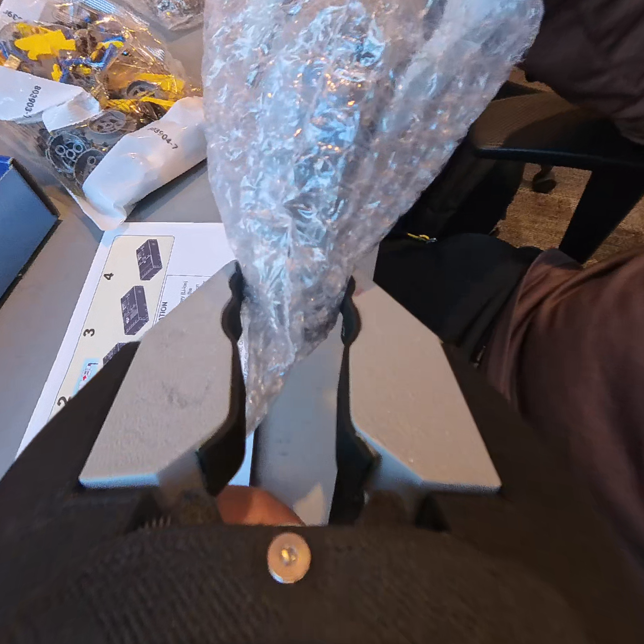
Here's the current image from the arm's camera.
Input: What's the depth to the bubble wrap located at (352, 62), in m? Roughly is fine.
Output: 0.08
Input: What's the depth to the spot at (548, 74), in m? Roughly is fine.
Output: 0.28
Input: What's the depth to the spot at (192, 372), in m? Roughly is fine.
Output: 0.08
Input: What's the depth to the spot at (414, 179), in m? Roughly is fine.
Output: 0.09
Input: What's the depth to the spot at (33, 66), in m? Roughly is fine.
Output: 0.26
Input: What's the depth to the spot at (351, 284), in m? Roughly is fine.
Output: 0.12
